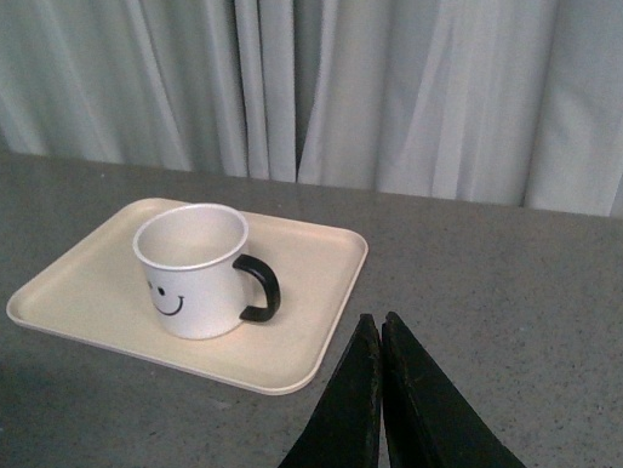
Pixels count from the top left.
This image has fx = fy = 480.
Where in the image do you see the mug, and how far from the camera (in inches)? (189, 272), 14.6in
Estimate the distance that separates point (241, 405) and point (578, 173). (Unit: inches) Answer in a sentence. That's roughly 17.4in.
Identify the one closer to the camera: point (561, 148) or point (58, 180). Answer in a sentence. That's point (561, 148).
